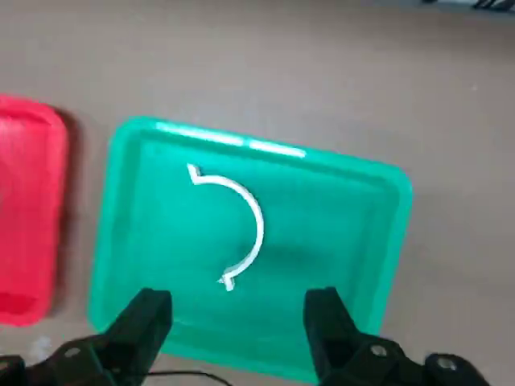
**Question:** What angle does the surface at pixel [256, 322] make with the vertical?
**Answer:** 90 degrees

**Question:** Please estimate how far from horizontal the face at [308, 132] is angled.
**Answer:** 0 degrees

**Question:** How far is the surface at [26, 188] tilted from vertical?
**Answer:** 89 degrees

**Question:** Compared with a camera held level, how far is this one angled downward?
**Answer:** 83 degrees

